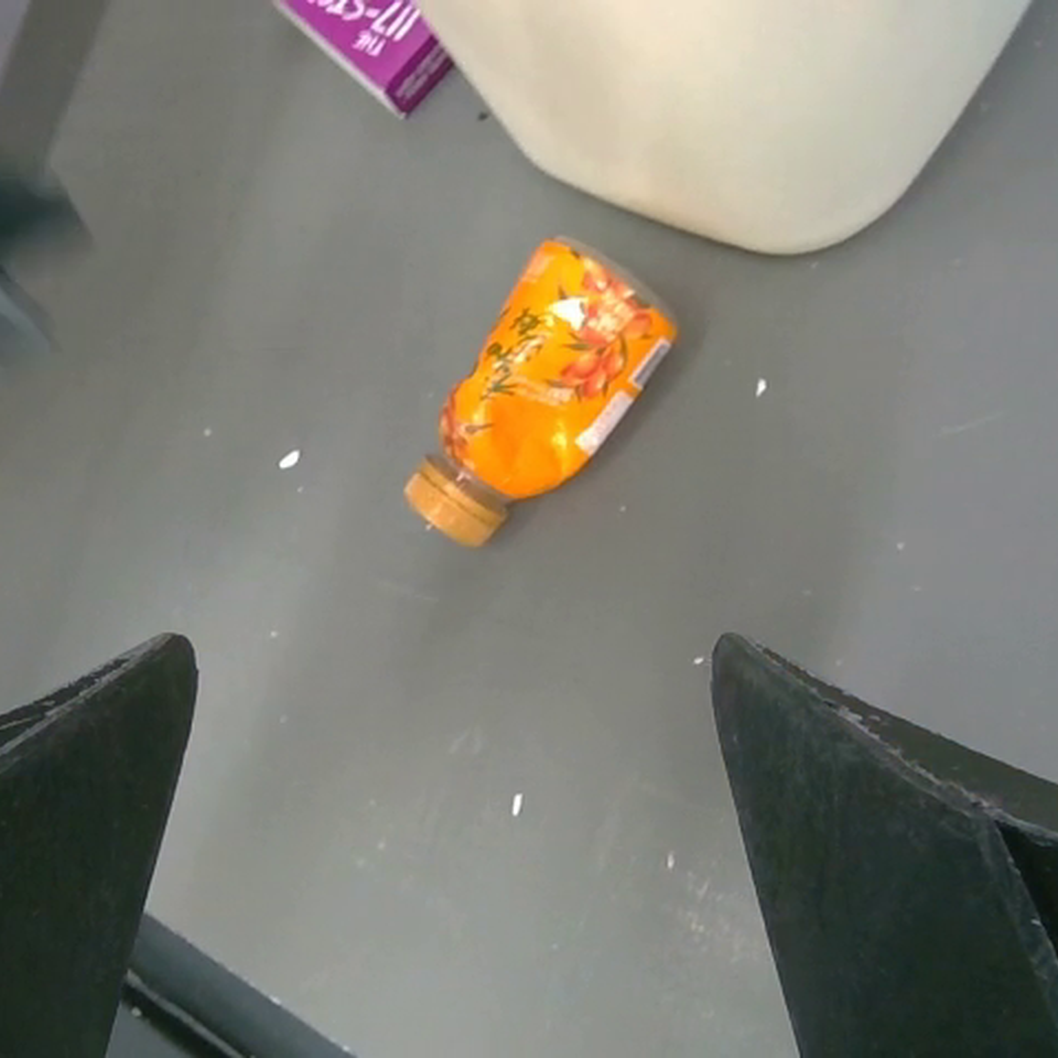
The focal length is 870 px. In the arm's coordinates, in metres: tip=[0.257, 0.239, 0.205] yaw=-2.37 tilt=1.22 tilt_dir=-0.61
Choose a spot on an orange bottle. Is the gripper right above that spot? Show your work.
Orange bottle: pixel (578, 340)
Spot straight below the gripper: (688, 734)
Error right in the image ≈ -0.017 m
Error up in the image ≈ 0.132 m
Image right, in the arm's axes = (cos(yaw), sin(yaw)) = (cos(-2.37), sin(-2.37)) = (-0.717, -0.697)
Image up, in the arm's axes = (-sin(yaw), cos(yaw)) = (0.697, -0.717)
Move = error right × image right + error up × image up = -0.017 × (-0.717, -0.697) + 0.132 × (0.697, -0.717) = (0.104, -0.083) m
Goal = tip + move = (0.257, 0.239) + (0.104, -0.083) = (0.361, 0.156) m
Length of the move = √(0.104² + (-0.083)²) = 0.133 m
Lined up (within 0.02 m)? 0.133 ≥ 0.02, so no
